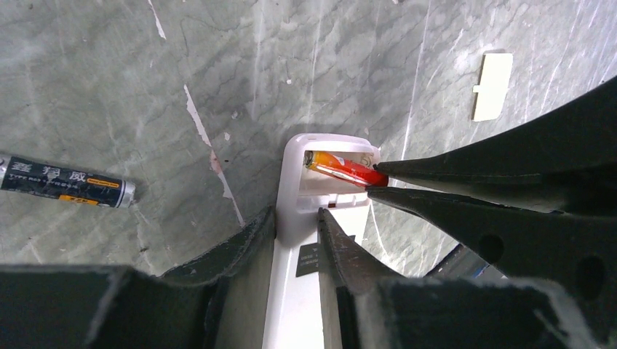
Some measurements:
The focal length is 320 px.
Q1. Which is closer to the gripper's jaws: the dark label at (35, 178), or the reddish-orange battery?
A1. the reddish-orange battery

